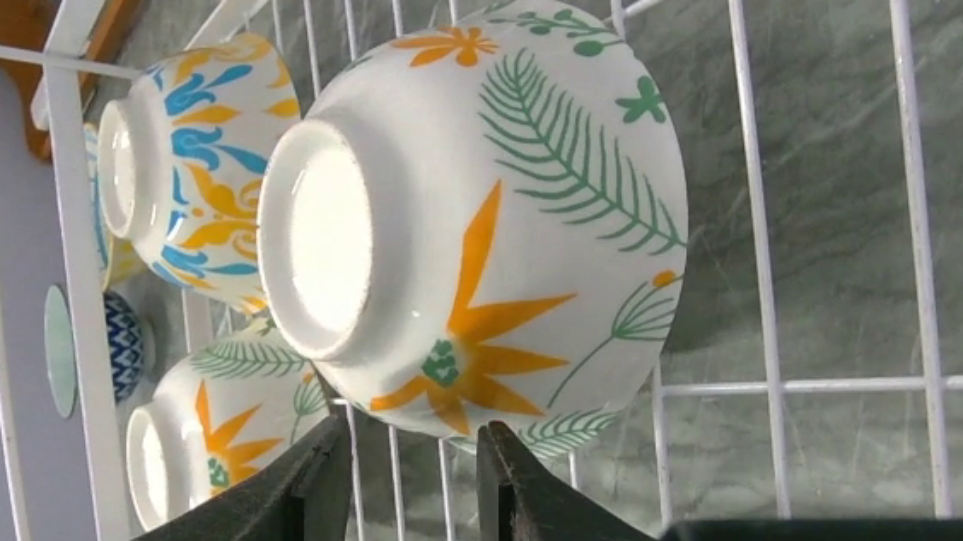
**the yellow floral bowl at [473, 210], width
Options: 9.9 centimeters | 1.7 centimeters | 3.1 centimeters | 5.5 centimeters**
9.9 centimeters

